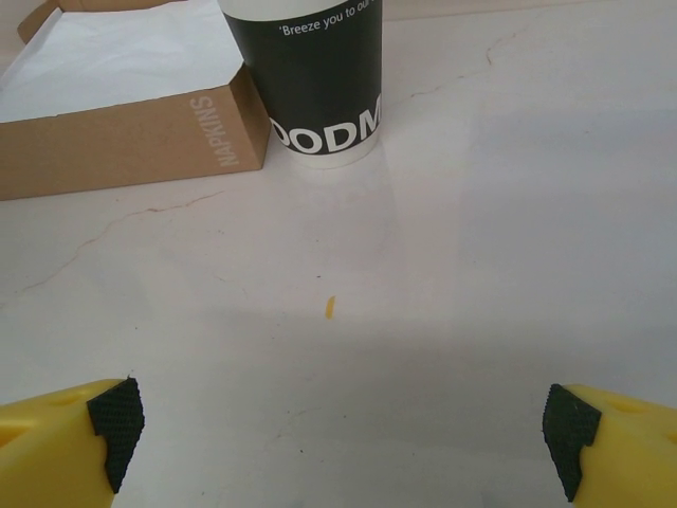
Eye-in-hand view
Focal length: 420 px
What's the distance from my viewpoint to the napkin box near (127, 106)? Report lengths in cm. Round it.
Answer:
23 centimeters.
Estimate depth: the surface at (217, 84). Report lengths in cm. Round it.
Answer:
24 centimeters.
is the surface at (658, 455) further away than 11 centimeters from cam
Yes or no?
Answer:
No.
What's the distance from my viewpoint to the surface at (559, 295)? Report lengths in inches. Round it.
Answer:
7 inches.
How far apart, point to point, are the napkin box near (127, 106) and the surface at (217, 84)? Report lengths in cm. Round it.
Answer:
5 centimeters.
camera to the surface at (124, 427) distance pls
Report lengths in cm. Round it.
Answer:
9 centimeters.
